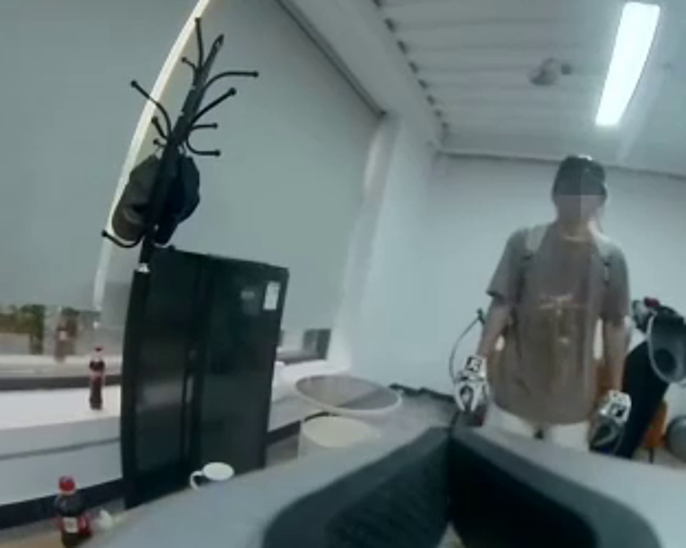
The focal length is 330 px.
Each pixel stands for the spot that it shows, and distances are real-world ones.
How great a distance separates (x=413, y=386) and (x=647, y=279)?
2478 mm

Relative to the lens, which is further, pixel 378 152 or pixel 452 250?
pixel 452 250

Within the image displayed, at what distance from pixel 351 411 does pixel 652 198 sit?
3.113m

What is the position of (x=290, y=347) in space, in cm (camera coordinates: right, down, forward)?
(-40.3, 54.7, 252.4)

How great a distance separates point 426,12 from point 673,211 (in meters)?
2.736

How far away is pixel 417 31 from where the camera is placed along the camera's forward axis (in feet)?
6.485

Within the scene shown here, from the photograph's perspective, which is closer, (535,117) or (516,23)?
(516,23)

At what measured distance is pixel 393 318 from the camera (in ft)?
9.976

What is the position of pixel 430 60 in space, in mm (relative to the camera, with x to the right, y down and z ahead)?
(604, -1675, 2236)

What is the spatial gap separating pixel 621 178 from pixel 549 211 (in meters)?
0.790

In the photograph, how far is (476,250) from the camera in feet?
10.009

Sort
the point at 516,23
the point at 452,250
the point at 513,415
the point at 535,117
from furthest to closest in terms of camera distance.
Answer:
the point at 452,250, the point at 535,117, the point at 516,23, the point at 513,415

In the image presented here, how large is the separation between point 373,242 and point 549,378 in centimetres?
179.7

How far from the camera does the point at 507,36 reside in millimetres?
1702

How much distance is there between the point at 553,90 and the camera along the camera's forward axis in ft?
6.663

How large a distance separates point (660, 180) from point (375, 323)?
2989 mm

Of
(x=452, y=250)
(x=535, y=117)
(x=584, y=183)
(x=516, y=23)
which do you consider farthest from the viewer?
(x=452, y=250)

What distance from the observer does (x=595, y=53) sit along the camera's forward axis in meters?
1.491

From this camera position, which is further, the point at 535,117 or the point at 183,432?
the point at 535,117

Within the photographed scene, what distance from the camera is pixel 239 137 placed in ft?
5.466

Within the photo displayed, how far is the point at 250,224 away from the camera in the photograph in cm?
183.3

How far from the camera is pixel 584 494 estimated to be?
5.1 cm

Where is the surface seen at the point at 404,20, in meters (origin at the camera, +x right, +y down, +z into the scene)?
(0.328, -1.739, 1.910)
